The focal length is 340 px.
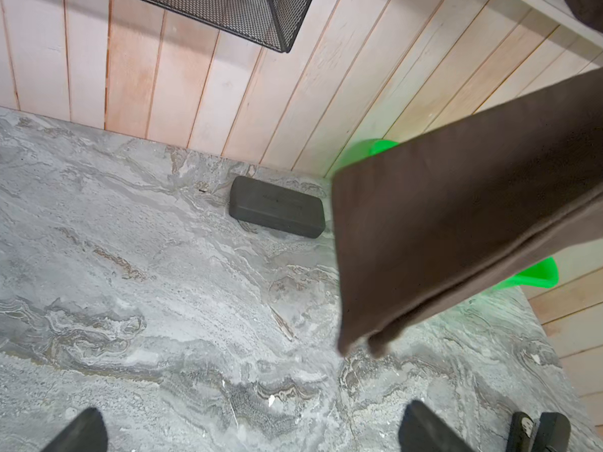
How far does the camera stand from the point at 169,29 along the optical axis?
0.44 meters

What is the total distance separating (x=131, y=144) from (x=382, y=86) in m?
0.42

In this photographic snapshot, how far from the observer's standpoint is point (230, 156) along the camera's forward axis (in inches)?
24.60

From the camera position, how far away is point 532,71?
2.120ft

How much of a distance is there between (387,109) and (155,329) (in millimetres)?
512

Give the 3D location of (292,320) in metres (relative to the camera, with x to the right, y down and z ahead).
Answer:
(-0.017, 0.125, 0.479)

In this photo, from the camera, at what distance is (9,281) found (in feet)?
1.07

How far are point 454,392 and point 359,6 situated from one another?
0.55 meters

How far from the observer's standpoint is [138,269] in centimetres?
40.7

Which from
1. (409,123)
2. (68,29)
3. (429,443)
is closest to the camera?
(429,443)

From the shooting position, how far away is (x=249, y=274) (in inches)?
19.03

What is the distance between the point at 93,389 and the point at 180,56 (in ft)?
1.36

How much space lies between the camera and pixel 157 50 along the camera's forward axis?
45.2 cm

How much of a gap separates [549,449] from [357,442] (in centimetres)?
27.6

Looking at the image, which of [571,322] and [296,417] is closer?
[296,417]

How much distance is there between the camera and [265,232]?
541 millimetres

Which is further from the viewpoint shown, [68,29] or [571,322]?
[571,322]

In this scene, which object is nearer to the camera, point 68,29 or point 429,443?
point 429,443

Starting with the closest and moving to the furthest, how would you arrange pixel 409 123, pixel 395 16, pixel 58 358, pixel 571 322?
pixel 58 358, pixel 395 16, pixel 409 123, pixel 571 322

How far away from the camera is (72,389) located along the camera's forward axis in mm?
309

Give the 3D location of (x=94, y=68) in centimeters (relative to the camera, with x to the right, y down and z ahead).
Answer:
(-29.4, -20.9, 44.4)

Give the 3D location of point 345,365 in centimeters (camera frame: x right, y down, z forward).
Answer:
(5.6, 18.1, 48.3)

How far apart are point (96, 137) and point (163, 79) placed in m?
0.13
